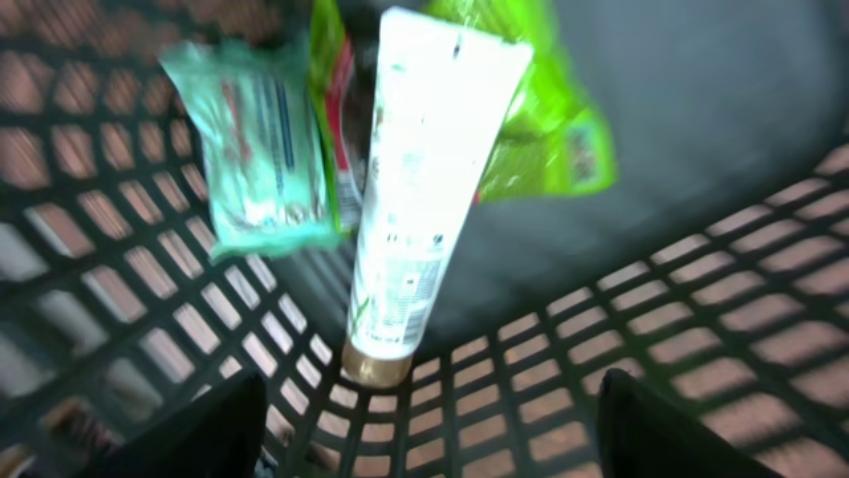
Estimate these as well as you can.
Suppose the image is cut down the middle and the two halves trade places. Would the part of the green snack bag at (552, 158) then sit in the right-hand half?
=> No.
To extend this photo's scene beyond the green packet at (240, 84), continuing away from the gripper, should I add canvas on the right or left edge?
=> Left.
